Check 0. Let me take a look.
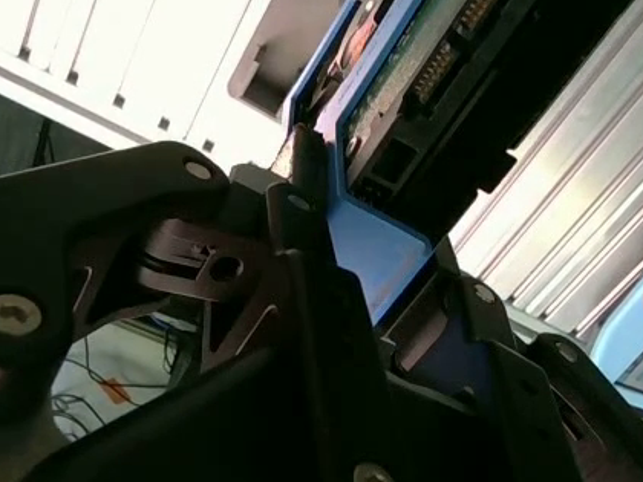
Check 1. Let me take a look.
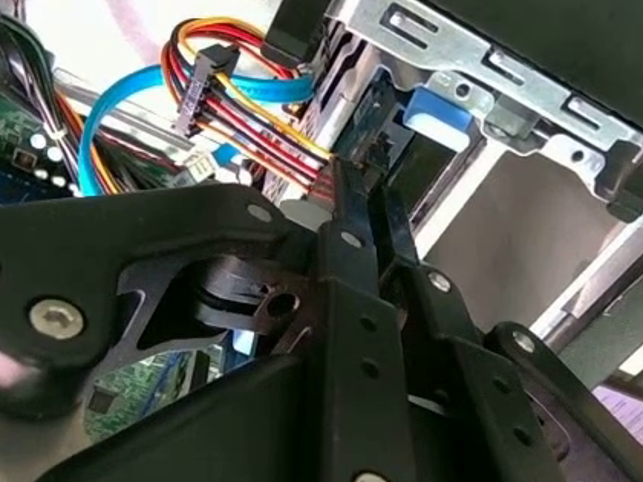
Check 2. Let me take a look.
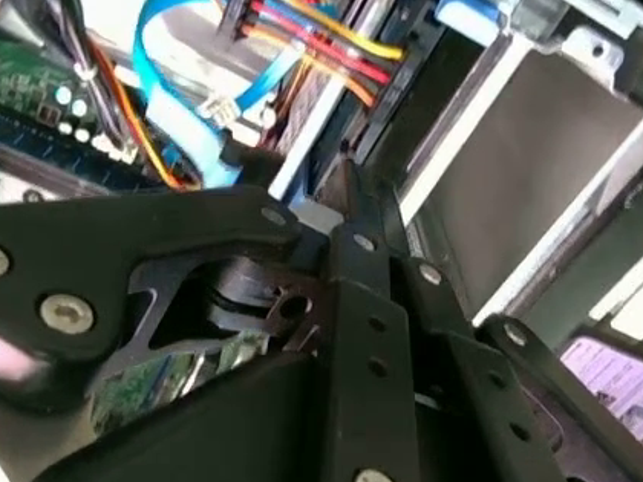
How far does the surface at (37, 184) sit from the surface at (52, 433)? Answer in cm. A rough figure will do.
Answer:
30 cm
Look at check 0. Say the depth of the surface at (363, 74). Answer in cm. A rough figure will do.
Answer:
15 cm
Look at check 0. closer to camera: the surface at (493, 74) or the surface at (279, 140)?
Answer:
the surface at (493, 74)
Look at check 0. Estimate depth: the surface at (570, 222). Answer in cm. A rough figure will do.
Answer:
54 cm
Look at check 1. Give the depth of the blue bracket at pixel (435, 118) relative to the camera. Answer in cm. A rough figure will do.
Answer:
14 cm
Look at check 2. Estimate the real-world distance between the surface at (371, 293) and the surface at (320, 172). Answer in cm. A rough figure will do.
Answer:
10 cm
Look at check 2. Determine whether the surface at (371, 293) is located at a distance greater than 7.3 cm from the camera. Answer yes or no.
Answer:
yes
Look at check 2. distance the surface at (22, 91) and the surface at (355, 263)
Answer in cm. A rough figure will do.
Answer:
27 cm
